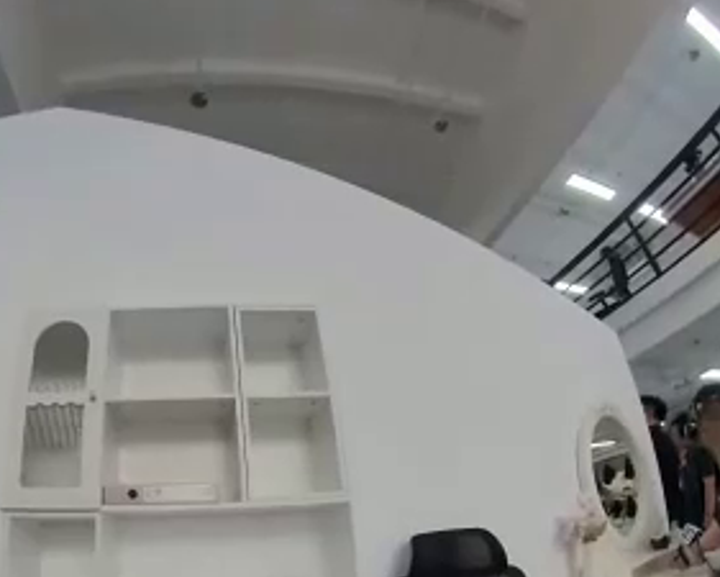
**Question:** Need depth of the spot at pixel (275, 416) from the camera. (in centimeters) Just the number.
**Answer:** 123

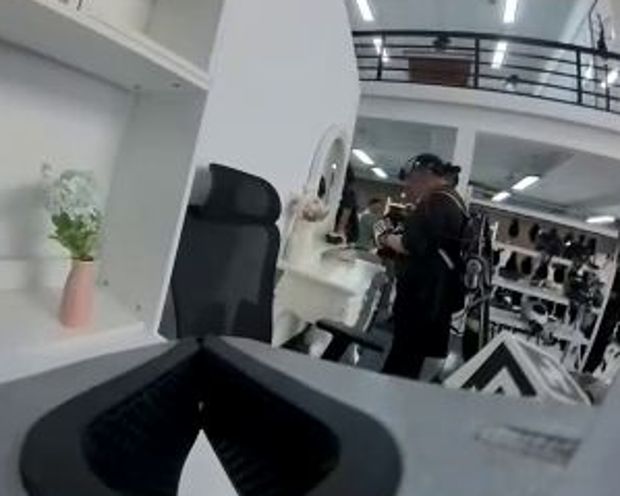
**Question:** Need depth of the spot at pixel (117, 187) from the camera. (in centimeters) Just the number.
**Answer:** 61

